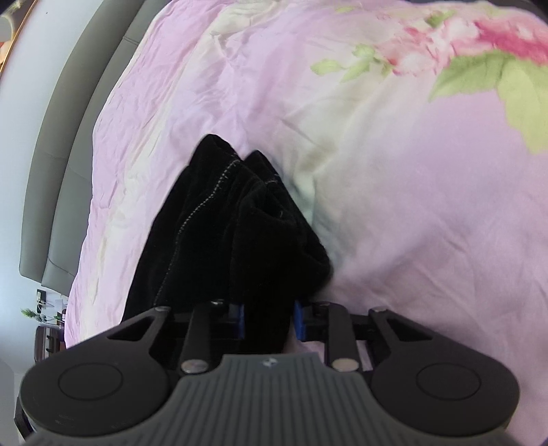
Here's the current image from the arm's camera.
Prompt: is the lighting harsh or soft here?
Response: fairly soft

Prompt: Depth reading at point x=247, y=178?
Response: 14.5 centimetres

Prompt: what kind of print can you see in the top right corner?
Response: there's a floral print with pink flowers and green leaves.

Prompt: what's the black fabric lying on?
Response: it's lying on a pale pink and lavender sheet or cover.

